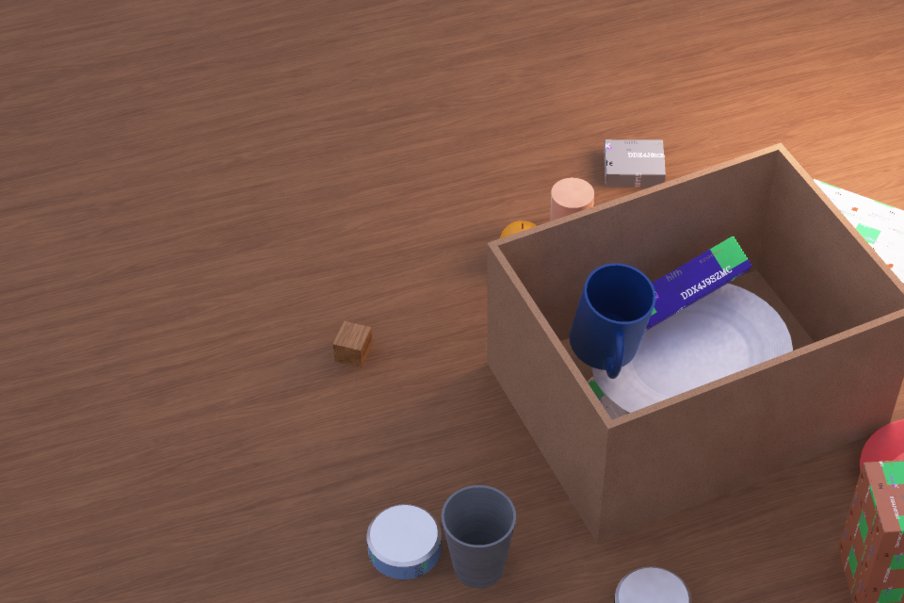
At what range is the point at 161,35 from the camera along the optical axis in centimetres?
251.3

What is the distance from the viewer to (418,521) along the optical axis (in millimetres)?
1868

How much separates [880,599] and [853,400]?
0.240 m

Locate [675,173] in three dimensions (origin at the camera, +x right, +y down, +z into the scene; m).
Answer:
(0.314, -0.179, 2.292)

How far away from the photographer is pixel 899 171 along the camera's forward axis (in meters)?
2.287

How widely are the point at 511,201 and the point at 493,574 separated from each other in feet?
2.037

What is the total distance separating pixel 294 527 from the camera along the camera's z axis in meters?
1.908

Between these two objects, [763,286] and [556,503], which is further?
[763,286]

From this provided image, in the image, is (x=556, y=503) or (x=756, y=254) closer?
(x=556, y=503)

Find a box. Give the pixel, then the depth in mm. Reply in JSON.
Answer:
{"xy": [698, 279], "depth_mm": 1966}

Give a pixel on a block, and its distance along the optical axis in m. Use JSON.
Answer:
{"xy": [352, 344], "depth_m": 2.048}

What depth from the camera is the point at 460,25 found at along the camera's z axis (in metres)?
2.517

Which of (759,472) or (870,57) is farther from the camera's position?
(870,57)

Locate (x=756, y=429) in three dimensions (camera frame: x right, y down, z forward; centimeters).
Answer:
(34.6, 14.5, 185.5)

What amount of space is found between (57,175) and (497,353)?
2.377ft

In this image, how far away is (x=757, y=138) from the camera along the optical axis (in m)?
2.337

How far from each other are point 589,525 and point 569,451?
9.2cm

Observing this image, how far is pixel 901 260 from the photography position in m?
2.144

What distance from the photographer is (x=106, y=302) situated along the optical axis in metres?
2.147
